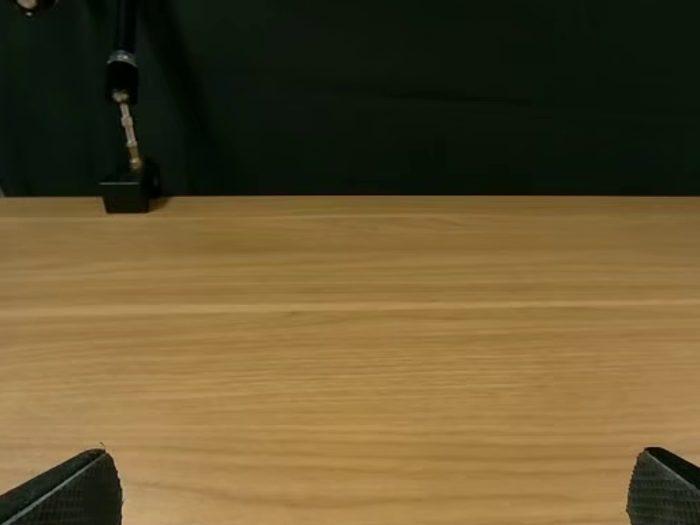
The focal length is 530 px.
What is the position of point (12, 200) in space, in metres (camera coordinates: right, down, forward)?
(-0.384, -0.071, 0.618)

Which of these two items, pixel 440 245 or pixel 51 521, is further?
pixel 440 245

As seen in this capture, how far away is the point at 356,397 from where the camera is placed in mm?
330

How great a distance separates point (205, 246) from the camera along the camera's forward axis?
51.0cm

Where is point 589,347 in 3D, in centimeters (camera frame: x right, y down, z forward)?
(17.1, 6.1, 36.9)

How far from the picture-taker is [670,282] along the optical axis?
44.7cm

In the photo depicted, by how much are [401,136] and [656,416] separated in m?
0.473

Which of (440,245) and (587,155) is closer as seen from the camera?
(440,245)

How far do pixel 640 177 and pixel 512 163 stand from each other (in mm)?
175

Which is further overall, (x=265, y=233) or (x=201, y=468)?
(x=265, y=233)

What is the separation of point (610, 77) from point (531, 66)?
0.326 ft

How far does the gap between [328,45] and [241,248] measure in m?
0.292

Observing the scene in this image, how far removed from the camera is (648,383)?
13.24 inches

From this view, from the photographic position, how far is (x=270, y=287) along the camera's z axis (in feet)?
1.463

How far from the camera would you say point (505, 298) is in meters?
0.427

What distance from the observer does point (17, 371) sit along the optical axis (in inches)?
14.03

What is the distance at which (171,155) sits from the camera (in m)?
0.715
